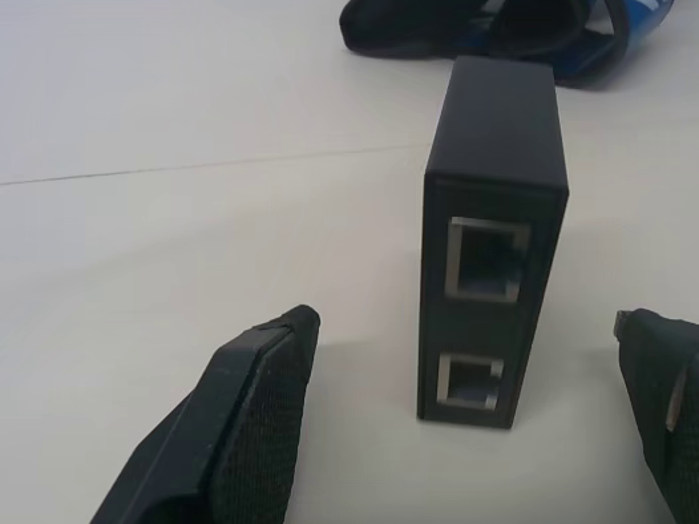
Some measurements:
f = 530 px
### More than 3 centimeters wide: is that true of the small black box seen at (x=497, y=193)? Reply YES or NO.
NO

